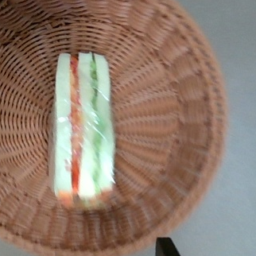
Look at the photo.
[request] Tell me how far into the scene the sandwich at pixel (82, 133) sits, measured from the camera.
[reply] Roughly 25.2 cm.
[request] I'm about to grab the sandwich at pixel (82, 133). How wide is it?
[reply] About 5.2 cm, judging by the image.
